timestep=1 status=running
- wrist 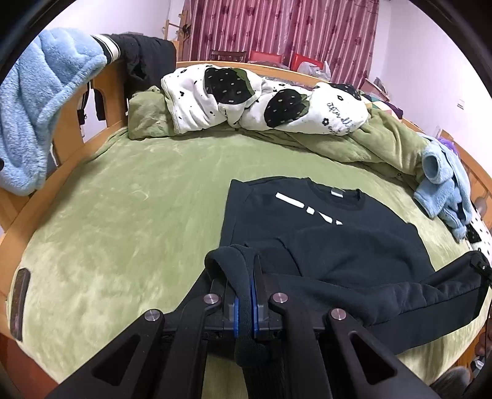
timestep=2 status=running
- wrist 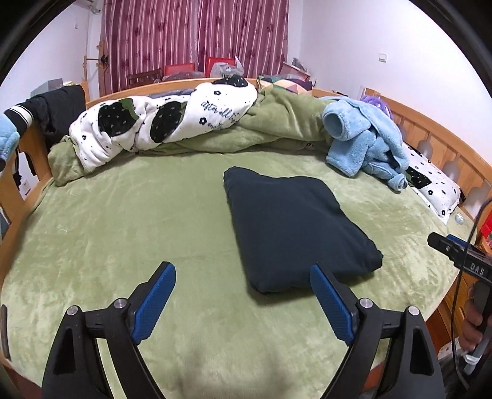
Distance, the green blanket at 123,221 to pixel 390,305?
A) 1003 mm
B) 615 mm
B

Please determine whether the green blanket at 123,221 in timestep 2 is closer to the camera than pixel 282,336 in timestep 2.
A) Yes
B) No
B

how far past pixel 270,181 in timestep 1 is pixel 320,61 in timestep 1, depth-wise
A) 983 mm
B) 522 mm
A

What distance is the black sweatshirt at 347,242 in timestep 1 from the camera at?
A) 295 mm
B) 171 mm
A

